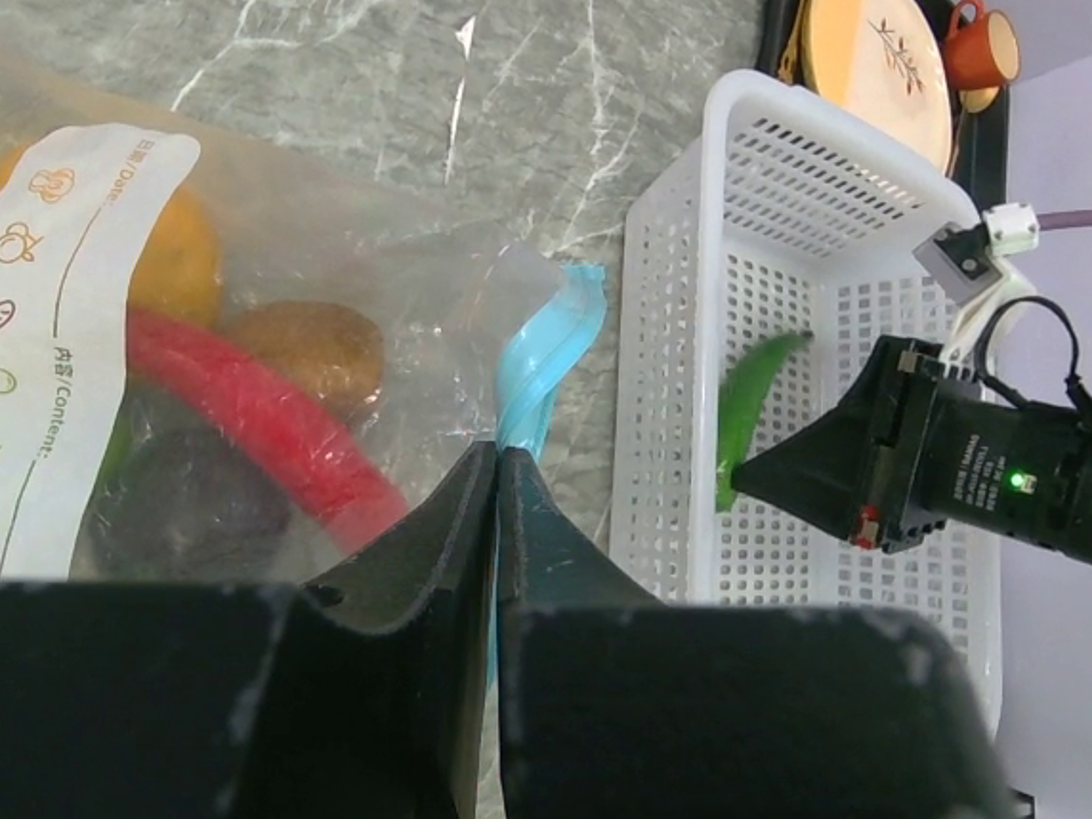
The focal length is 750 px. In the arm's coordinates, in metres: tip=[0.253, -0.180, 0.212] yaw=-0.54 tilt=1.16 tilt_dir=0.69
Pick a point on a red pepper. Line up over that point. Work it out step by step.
Red pepper: at (275, 424)
Going straight down, the gripper lands at: (278, 473)
Offset right in the image ≈ -0.002 m
Offset up in the image ≈ 0.017 m
Image right, in the arm's axes = (cos(yaw), sin(yaw)) = (cos(-0.54), sin(-0.54)) = (0.858, -0.514)
Image up, in the arm's axes = (-sin(yaw), cos(yaw)) = (0.514, 0.858)
Move = offset right · image right + offset up · image up = -0.002 · (0.858, -0.514) + 0.017 · (0.514, 0.858) = (0.007, 0.016) m
New position = tip + move = (0.253, -0.180) + (0.007, 0.016) = (0.260, -0.164) m
Distance to move = √(0.007² + 0.016²) = 0.017 m
Already lined up (within 0.02 m)? 0.017 < 0.02, so yes
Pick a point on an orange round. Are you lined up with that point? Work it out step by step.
Orange round: at (174, 283)
Going straight down, the gripper lands at: (278, 473)
Offset right in the image ≈ -0.031 m
Offset up in the image ≈ 0.071 m
Image right, in the arm's axes = (cos(yaw), sin(yaw)) = (cos(-0.54), sin(-0.54)) = (0.858, -0.514)
Image up, in the arm's axes = (-sin(yaw), cos(yaw)) = (0.514, 0.858)
Move = offset right · image right + offset up · image up = -0.031 · (0.858, -0.514) + 0.071 · (0.514, 0.858) = (0.010, 0.077) m
New position = tip + move = (0.253, -0.180) + (0.010, 0.077) = (0.263, -0.103) m
Distance to move = √(0.010² + 0.077²) = 0.078 m
Lined up (within 0.02 m)? 0.078 ≥ 0.02, so no
